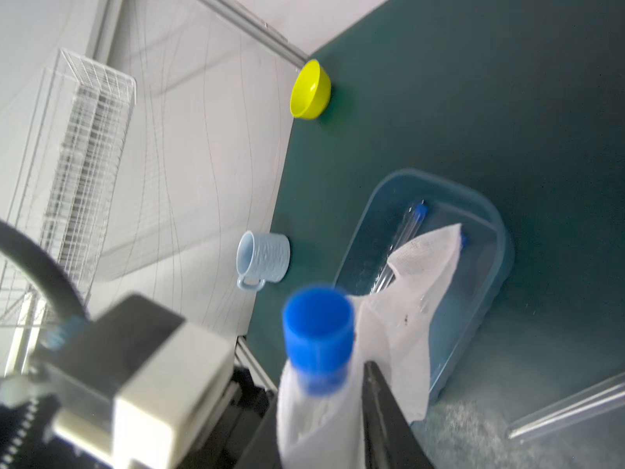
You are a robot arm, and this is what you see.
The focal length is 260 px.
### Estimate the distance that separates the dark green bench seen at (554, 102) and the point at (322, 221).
35.9 cm

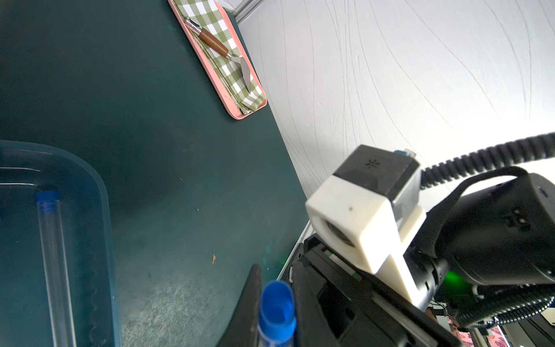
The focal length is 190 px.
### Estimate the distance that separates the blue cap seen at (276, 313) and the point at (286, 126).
66.9 cm

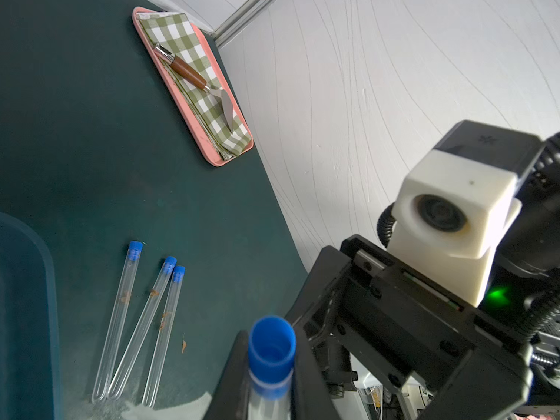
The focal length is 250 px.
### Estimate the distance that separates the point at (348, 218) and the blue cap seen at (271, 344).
65.2 cm

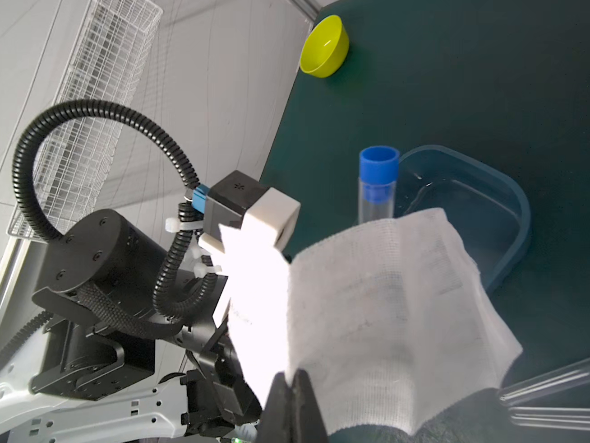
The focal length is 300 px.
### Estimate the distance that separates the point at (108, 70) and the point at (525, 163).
64.3 cm

